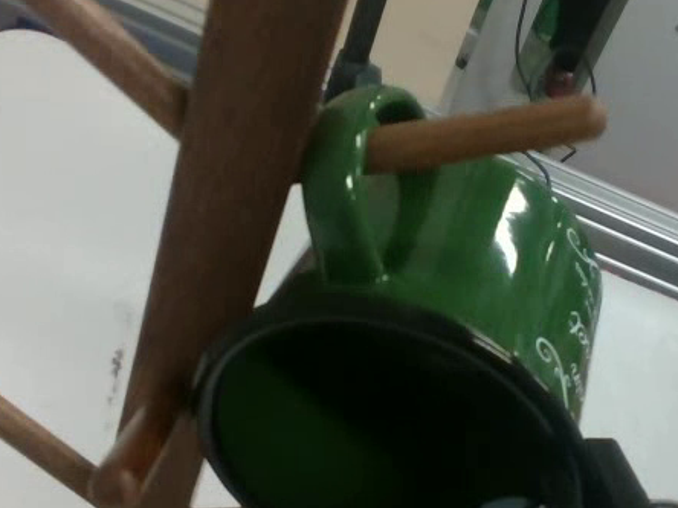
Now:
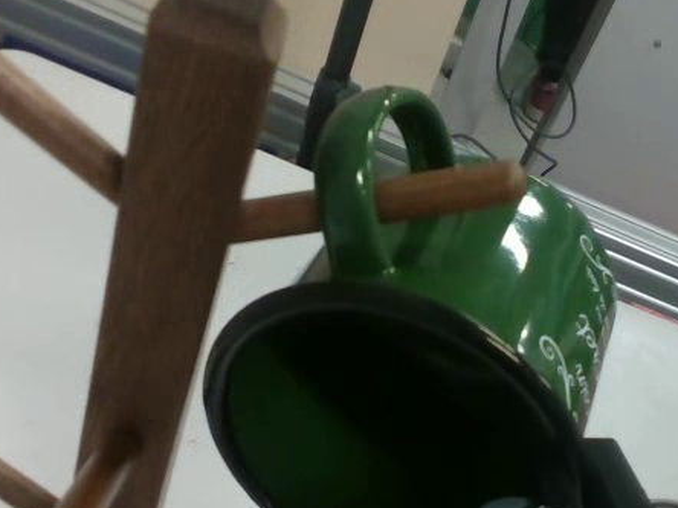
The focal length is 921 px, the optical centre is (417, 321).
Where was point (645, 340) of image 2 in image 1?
[671, 329]
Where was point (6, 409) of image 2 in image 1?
[26, 391]
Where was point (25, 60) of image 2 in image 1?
[42, 43]
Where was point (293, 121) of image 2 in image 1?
hidden
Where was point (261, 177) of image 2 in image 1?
hidden
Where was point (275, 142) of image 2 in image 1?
hidden
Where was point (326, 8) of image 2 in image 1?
out of view
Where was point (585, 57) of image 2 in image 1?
[605, 43]
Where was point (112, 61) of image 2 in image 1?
hidden
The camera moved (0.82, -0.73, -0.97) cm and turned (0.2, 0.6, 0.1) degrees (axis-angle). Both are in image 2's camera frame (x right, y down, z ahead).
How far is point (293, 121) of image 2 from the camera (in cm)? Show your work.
Same point in image 1: hidden, so can't triangulate
Estimated depth ≈ 90.0 cm
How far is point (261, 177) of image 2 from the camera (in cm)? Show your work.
Same point in image 1: hidden, so can't triangulate
Estimated depth ≈ 69.4 cm
